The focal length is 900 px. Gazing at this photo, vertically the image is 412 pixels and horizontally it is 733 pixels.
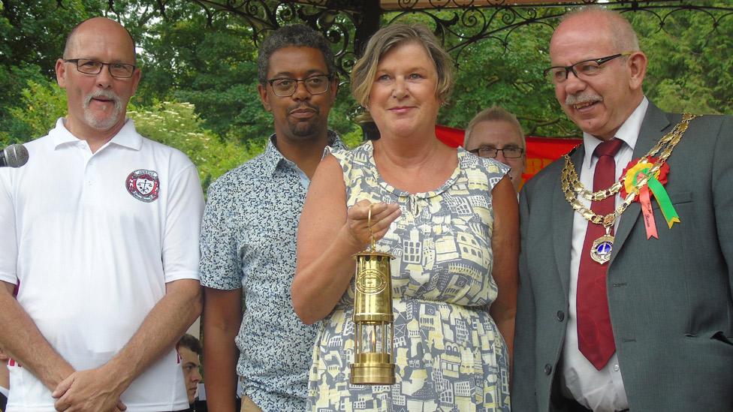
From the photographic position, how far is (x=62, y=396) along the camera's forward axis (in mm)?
3498

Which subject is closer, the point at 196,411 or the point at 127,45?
the point at 127,45

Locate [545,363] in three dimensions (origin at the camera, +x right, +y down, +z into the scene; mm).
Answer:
(667, 587, 3338)

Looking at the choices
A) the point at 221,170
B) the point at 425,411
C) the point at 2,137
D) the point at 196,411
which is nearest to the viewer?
the point at 425,411

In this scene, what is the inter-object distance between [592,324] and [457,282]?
507 millimetres

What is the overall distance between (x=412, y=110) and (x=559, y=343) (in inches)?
40.5

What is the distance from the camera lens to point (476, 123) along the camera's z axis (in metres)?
5.45

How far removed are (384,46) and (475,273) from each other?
939mm

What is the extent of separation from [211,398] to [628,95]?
7.15 ft

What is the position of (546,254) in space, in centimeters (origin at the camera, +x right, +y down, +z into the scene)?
(69, 18, 345)

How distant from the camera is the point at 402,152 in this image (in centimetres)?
355

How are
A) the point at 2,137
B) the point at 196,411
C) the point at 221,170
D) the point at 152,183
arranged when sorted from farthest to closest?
the point at 221,170, the point at 2,137, the point at 196,411, the point at 152,183

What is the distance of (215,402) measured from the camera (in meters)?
3.94

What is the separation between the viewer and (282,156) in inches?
159

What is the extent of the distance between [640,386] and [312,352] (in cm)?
133

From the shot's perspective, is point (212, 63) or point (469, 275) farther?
point (212, 63)

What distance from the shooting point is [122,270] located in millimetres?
3730

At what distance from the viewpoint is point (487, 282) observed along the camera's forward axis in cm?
338

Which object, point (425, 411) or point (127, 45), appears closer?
point (425, 411)

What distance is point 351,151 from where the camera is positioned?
141 inches

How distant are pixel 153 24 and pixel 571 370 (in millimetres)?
12643

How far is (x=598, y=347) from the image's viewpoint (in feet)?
10.5

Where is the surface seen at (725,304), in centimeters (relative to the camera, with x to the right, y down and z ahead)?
(124, 34, 310)
